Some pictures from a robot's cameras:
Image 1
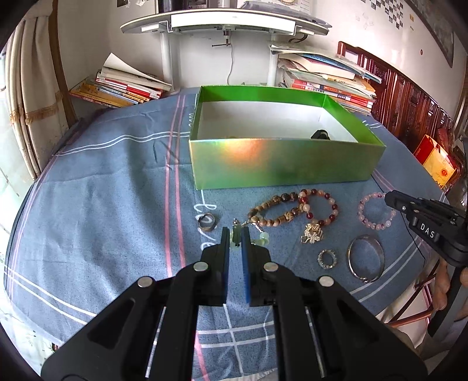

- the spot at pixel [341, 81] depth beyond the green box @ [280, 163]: 16.9 centimetres.
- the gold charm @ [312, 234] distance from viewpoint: 16.8 centimetres.
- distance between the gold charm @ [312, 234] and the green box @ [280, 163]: 8.7 centimetres.
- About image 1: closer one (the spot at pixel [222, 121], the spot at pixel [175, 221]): The spot at pixel [175, 221].
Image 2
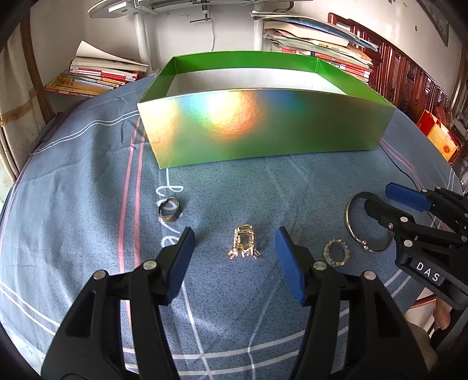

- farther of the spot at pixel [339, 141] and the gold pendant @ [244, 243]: The spot at pixel [339, 141].
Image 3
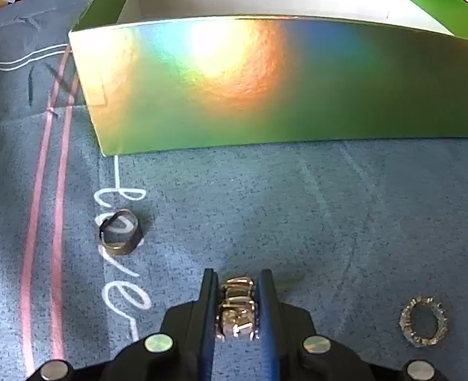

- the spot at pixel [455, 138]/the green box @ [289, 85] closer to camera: The green box @ [289, 85].
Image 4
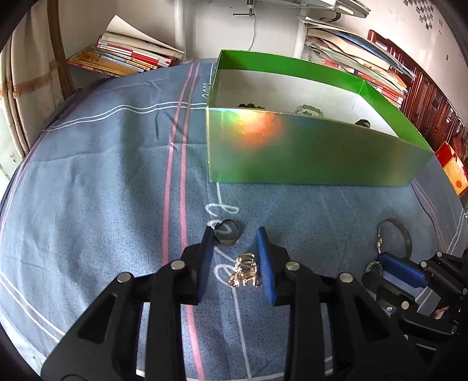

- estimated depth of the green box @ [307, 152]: 12.7 centimetres.
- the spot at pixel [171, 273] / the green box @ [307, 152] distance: 12.0 centimetres.
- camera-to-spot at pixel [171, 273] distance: 7.1 centimetres.
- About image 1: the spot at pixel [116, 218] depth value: 18.7 centimetres.
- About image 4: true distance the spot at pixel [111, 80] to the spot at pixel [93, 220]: 41.7 centimetres.
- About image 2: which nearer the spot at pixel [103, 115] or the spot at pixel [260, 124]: The spot at pixel [260, 124].
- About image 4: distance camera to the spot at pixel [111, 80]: 33.0 centimetres.
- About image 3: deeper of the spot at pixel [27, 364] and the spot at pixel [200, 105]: The spot at pixel [200, 105].
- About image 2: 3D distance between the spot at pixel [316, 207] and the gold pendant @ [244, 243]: 7.0 centimetres.
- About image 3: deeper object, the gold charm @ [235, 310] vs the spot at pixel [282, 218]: The spot at pixel [282, 218].
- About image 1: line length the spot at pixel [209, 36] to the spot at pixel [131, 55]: 27.3 centimetres.
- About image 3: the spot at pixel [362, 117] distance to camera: 17.2 centimetres.
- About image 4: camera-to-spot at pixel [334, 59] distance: 27.6 centimetres.
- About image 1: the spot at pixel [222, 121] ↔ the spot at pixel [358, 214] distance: 29.4 centimetres.
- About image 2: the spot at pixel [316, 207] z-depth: 14.2 centimetres.
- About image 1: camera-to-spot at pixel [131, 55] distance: 41.6 centimetres.
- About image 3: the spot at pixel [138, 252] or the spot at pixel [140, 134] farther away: The spot at pixel [140, 134].
